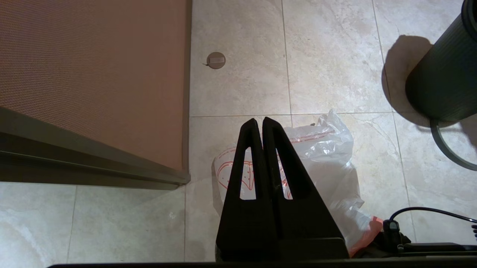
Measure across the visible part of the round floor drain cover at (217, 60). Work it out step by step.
True size ≈ 5.6 cm
Edges: (207, 60), (225, 60)
Apparent size = 225 − 207 = 18 px
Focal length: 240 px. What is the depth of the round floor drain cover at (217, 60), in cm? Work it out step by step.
Distance from the camera = focal length × true size / apparent size = 240 × 5.6 / 18 = 74.7 cm
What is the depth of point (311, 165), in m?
0.579
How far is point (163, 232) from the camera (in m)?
0.618
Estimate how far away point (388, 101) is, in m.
0.715
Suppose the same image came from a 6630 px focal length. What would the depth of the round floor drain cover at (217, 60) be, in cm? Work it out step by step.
Distance from the camera = focal length × true size / apparent size = 6630 × 5.6 / 18 = 2062.7 cm
